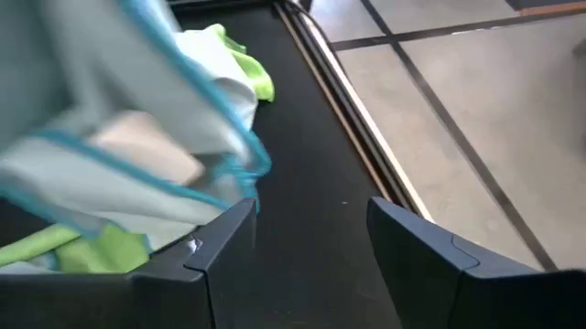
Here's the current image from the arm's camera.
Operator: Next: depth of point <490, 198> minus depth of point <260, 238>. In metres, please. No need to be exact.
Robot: 1.1 m.
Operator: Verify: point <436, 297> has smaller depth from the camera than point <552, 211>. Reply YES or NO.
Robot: YES.
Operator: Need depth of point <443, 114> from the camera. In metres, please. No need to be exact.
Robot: 1.7 m.
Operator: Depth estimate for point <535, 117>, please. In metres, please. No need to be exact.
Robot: 1.8 m.
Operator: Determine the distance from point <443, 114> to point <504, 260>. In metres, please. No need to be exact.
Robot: 1.8 m.
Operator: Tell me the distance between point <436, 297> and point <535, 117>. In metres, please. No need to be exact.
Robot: 2.3 m.
